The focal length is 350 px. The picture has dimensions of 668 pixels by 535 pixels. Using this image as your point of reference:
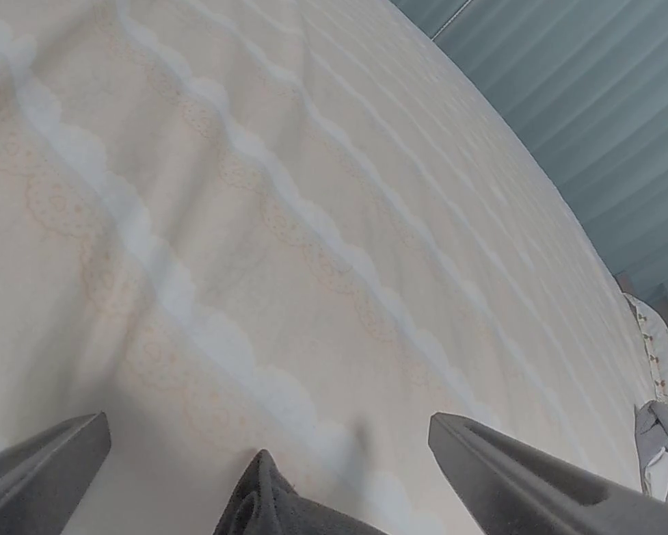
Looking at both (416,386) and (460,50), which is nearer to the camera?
(416,386)

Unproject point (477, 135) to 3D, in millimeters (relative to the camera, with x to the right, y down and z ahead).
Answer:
(236, -207, 541)

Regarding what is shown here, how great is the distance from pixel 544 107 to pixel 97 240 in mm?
1593

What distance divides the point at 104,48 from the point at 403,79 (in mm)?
382

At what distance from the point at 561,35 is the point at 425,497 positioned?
1.58 meters

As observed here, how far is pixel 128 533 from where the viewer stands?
6.5 centimetres

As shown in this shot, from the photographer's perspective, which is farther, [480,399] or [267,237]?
[480,399]

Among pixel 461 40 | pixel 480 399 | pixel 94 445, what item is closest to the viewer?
pixel 94 445

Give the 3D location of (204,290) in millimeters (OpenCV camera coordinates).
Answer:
(-42, 8, 111)

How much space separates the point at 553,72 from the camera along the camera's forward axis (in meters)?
1.17

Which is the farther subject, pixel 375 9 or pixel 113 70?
pixel 375 9

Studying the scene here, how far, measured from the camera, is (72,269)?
0.08 m

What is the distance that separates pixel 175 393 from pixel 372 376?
0.08m

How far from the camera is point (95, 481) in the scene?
0.07m

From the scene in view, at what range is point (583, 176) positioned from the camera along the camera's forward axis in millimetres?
1329

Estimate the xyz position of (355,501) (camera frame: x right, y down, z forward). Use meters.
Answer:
(0.010, 0.080, 0.112)

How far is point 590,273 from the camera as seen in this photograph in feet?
2.37

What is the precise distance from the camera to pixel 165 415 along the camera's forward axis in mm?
85

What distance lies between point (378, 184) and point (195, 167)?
12.6 centimetres

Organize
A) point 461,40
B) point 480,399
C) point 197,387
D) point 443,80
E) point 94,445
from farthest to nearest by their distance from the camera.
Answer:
point 461,40, point 443,80, point 480,399, point 197,387, point 94,445

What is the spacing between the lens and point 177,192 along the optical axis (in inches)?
4.72

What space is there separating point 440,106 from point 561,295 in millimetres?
298

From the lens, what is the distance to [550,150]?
1.32 metres
